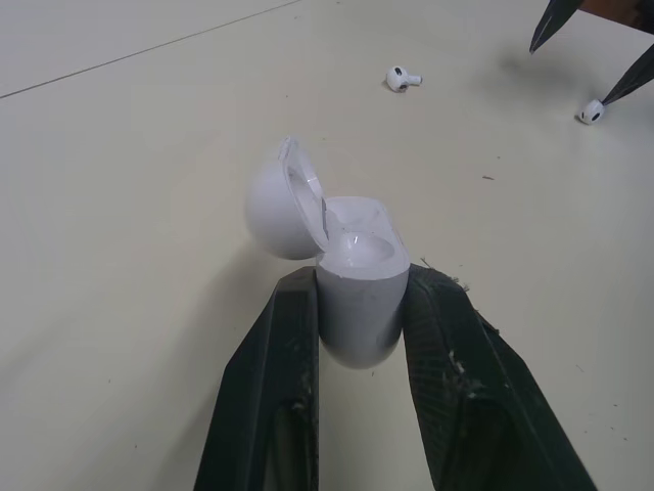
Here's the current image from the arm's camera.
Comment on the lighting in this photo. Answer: The lighting is soft and somewhat dim, with faint shadows on the pale surface.
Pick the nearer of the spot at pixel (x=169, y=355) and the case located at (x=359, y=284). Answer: the case located at (x=359, y=284)
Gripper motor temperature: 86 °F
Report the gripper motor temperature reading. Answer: The gripper motor temperature is 86 °F.
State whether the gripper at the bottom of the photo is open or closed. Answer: Closed around an object
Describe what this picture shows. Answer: Dark gripper fingers hold an open white earbud case above a pale surface, where two white earbuds lie, one of them by the tips of another pair of dark fingers.
